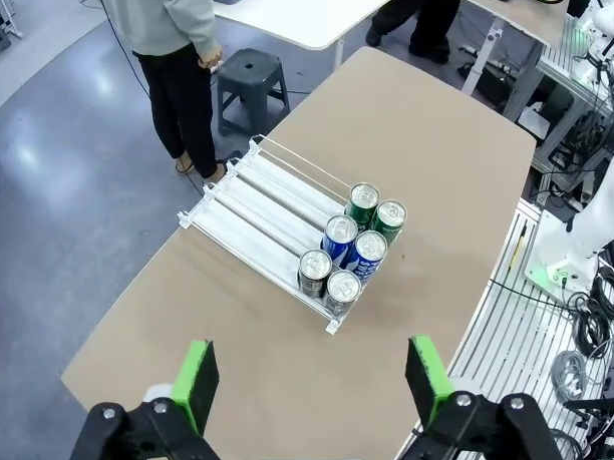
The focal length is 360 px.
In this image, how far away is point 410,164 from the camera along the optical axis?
81.0 centimetres

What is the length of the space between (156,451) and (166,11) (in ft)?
3.654

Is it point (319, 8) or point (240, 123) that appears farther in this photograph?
point (240, 123)

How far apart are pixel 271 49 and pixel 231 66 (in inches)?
33.78

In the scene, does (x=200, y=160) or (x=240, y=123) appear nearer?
(x=200, y=160)

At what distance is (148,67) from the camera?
3.776ft

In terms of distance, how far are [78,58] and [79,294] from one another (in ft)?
6.772

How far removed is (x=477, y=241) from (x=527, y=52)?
9.622 feet

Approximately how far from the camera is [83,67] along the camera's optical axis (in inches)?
89.38

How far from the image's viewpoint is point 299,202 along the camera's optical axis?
0.744 metres

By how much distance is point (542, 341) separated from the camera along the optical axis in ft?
2.518

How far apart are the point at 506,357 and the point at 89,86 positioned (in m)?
2.848

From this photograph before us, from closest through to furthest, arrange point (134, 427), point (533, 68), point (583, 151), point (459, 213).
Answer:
point (134, 427)
point (459, 213)
point (533, 68)
point (583, 151)

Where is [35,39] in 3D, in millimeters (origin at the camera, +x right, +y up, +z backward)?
(-2457, 1719, -2252)

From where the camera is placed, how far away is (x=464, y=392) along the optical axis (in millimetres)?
99

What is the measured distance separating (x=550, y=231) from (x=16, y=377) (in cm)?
233.3

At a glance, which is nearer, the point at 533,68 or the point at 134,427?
the point at 134,427

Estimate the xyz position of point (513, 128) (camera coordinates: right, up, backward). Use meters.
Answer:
(0.592, 0.293, -0.896)

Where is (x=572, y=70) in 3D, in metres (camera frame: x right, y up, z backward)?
(1.303, 0.791, -1.310)

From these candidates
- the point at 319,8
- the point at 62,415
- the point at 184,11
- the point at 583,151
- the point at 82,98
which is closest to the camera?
the point at 184,11

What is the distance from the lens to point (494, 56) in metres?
2.458

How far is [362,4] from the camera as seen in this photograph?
3.723 feet

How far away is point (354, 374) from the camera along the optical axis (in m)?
0.607
